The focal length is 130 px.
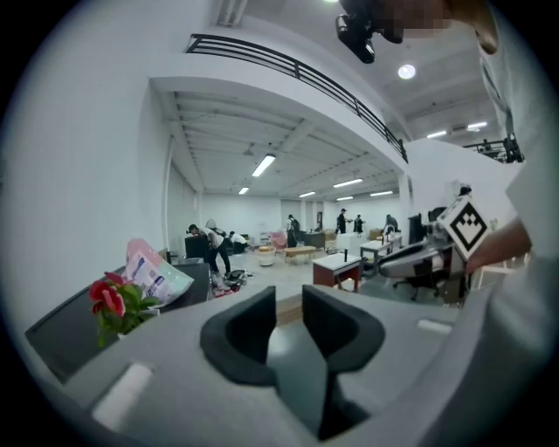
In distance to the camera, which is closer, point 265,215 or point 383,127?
point 383,127

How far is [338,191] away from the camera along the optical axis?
4.943 meters

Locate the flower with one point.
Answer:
(108, 300)

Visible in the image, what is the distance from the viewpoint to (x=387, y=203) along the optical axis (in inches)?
187.09

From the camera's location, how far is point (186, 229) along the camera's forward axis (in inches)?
128.91

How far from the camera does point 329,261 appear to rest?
1.679m

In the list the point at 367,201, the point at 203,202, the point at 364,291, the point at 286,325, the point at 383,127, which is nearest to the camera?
the point at 286,325

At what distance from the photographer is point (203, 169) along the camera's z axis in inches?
133.94

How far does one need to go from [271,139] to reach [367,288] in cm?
300.1

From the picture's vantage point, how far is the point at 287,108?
49.59 inches

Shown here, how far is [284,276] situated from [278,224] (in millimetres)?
2651

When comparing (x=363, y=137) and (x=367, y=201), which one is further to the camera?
(x=367, y=201)

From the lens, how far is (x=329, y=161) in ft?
10.608

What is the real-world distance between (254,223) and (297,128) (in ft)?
12.602

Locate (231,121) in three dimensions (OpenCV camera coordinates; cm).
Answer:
(-80.9, -155.4, 168.2)

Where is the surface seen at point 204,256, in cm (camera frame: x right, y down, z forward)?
(-156.3, 69.2, 233.0)

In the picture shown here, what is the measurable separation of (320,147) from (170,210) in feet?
11.107

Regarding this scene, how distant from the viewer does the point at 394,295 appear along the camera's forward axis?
1.277 metres
